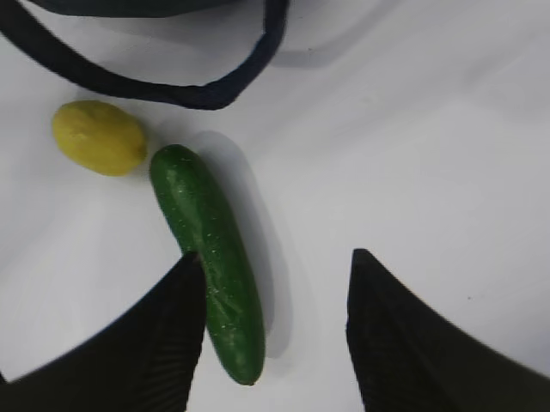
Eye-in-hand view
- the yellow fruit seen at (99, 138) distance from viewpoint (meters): 0.302
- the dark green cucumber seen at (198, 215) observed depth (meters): 0.288
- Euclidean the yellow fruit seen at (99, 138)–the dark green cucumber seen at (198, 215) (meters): 0.093
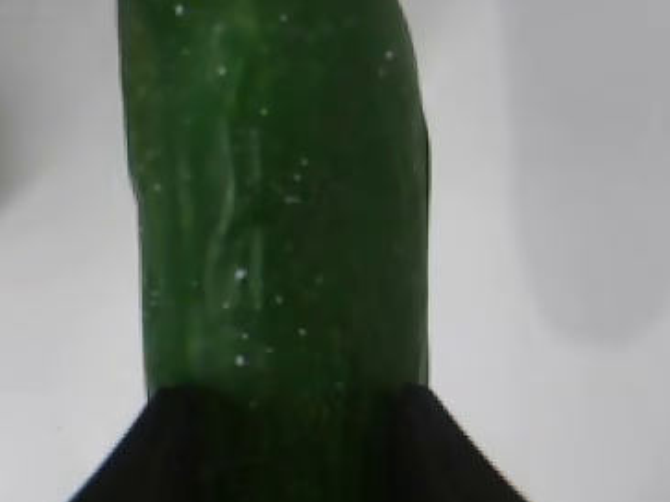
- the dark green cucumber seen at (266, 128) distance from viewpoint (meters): 0.109
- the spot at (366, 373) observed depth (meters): 0.114
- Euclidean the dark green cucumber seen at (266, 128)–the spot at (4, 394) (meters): 0.193
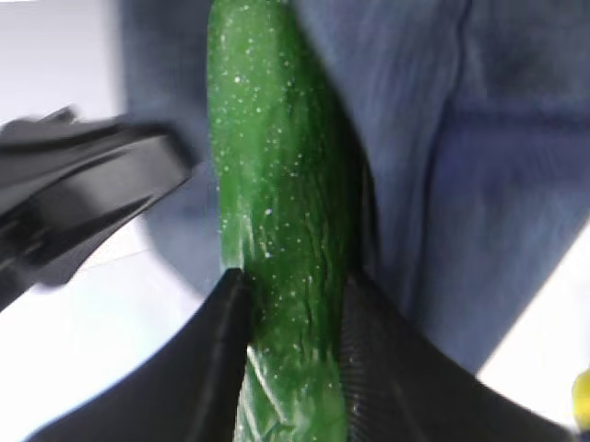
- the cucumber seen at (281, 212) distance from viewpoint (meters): 0.109
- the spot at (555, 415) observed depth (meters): 0.268
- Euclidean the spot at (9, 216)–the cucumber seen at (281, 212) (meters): 0.141
